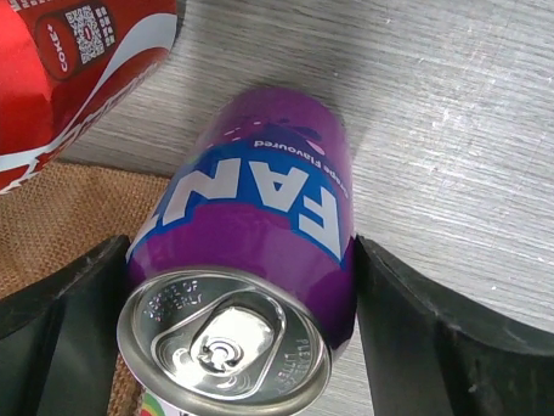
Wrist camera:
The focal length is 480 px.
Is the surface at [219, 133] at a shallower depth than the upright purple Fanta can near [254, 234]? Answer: no
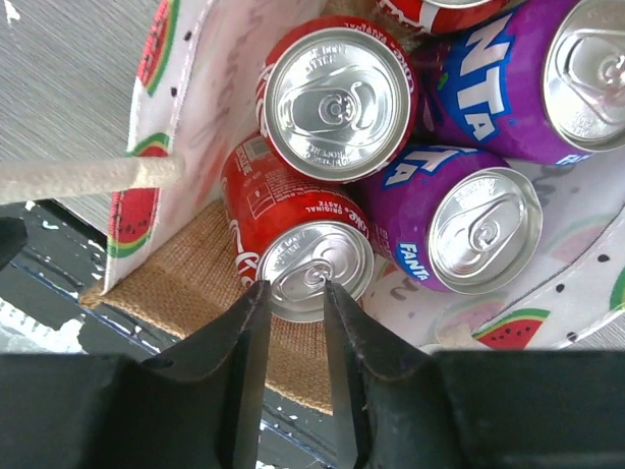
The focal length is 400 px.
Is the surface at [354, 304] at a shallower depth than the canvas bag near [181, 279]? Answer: yes
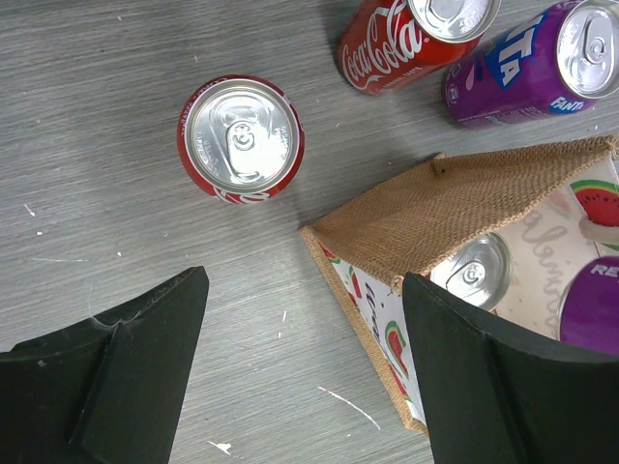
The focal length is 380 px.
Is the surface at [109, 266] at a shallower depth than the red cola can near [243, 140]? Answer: no
